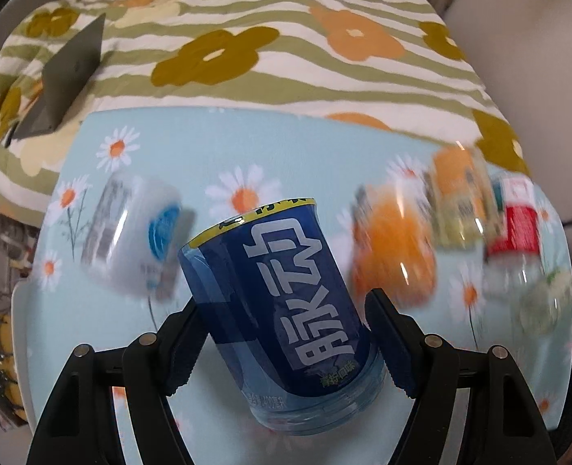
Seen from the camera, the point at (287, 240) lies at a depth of 0.082 m.
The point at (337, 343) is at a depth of 0.079 m.
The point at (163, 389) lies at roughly 0.058 m from the camera.
